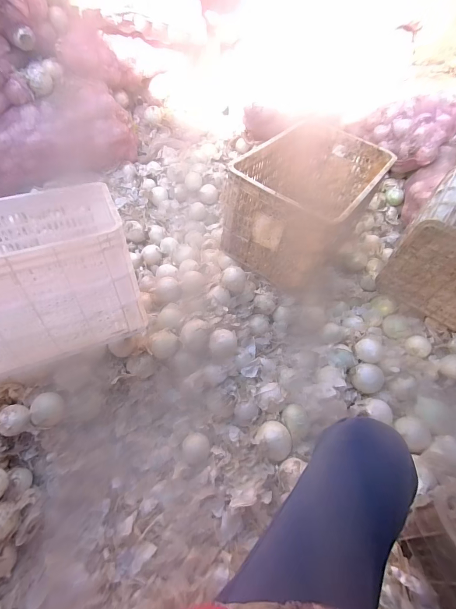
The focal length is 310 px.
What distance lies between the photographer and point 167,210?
1.319 metres

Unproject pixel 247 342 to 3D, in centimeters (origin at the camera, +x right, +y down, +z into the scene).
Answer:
(5.9, 11.3, 91.3)

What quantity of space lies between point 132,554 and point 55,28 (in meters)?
1.742

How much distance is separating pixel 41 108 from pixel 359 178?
1.217 meters

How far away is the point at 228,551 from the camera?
66.2 centimetres

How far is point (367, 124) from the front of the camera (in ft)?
4.616

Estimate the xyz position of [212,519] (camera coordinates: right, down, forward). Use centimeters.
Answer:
(-3.6, 48.5, 70.2)

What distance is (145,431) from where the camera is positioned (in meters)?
0.849

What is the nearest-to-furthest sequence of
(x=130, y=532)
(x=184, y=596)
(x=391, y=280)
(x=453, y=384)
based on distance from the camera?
(x=184, y=596)
(x=130, y=532)
(x=453, y=384)
(x=391, y=280)

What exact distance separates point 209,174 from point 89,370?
0.976 m

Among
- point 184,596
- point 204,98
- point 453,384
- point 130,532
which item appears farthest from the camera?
point 204,98

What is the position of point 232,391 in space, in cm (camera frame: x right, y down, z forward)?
(1.3, 24.2, 86.6)

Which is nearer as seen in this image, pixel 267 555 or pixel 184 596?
pixel 267 555

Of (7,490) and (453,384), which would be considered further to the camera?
(453,384)

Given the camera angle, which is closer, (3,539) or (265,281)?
(3,539)

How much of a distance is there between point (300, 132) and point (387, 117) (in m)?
0.492

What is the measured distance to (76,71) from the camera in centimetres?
120.3

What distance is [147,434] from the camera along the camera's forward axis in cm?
84.6

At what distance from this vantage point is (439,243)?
2.875ft

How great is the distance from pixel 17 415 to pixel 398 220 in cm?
159.6

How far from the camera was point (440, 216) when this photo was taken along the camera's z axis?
87.0 cm

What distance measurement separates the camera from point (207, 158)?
55.83 inches

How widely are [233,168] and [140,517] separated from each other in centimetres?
90.3
